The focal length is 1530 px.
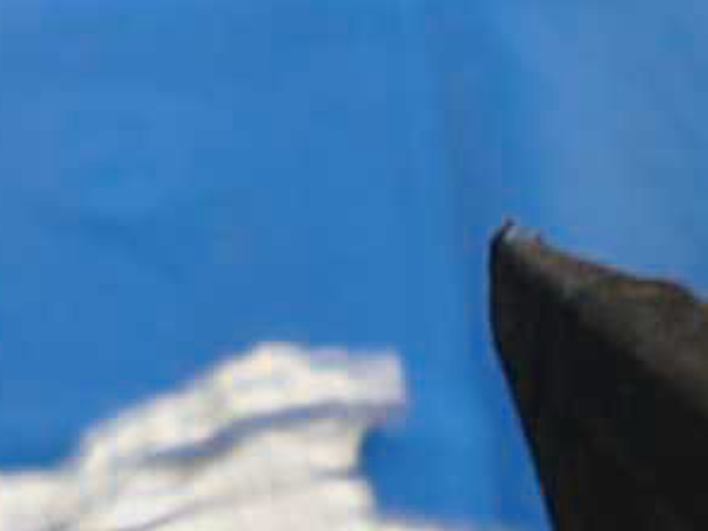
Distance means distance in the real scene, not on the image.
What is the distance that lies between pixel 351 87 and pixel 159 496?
0.180 metres

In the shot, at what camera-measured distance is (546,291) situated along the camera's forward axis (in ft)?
0.474

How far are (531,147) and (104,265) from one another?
16.5 centimetres

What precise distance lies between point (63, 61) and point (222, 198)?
0.089 m

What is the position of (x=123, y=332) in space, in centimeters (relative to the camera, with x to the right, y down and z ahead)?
(-8.1, 2.4, 53.4)

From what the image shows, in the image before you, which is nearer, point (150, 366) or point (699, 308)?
point (699, 308)

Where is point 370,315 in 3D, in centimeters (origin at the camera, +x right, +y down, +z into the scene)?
(0.6, 1.8, 54.2)

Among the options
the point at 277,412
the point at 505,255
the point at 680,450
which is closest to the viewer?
the point at 680,450

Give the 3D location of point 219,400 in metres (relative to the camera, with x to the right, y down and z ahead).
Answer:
(-0.046, 0.046, 0.522)

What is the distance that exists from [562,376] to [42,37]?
1.588 feet

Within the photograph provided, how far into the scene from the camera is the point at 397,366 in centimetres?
53.3

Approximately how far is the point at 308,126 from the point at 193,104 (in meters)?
0.045

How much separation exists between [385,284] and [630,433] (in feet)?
1.391

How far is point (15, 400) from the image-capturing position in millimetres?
519

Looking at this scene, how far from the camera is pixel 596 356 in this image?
0.131 m

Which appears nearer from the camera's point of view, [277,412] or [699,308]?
[699,308]

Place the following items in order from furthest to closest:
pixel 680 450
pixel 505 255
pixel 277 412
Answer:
pixel 277 412 → pixel 505 255 → pixel 680 450

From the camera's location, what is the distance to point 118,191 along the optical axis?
56.3 centimetres

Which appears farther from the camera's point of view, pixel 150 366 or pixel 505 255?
pixel 150 366

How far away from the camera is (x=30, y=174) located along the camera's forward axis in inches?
22.21

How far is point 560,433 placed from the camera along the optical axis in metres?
0.146

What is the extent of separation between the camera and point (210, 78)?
1.929ft

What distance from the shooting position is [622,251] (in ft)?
1.831
